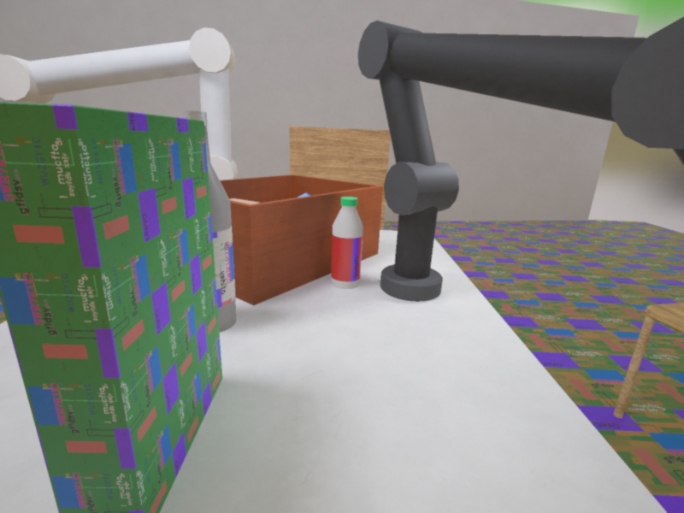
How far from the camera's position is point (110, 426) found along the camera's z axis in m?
0.23

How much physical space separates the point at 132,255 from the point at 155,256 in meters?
0.03

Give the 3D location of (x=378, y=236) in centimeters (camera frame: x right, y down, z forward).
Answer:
(9.0, -5.0, 91.0)

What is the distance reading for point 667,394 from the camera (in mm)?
1559

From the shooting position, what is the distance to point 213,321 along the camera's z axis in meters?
0.39

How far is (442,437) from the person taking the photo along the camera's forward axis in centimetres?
36.3

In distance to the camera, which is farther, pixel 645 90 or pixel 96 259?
pixel 645 90

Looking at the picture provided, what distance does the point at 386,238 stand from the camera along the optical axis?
107.0 centimetres

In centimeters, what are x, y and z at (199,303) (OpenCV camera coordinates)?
(-13.6, 4.4, 35.0)

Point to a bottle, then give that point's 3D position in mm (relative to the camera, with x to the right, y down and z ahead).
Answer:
(346, 246), at (9, -18, 679)

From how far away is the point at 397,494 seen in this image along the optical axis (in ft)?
0.99

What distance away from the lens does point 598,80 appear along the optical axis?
1.065 ft

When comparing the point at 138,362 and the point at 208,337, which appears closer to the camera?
the point at 138,362

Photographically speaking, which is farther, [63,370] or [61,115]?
[63,370]

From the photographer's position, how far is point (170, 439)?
0.29m

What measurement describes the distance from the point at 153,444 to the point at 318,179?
0.79 metres

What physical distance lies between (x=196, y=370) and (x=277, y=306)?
0.914ft

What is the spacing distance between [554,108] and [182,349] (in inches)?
17.18
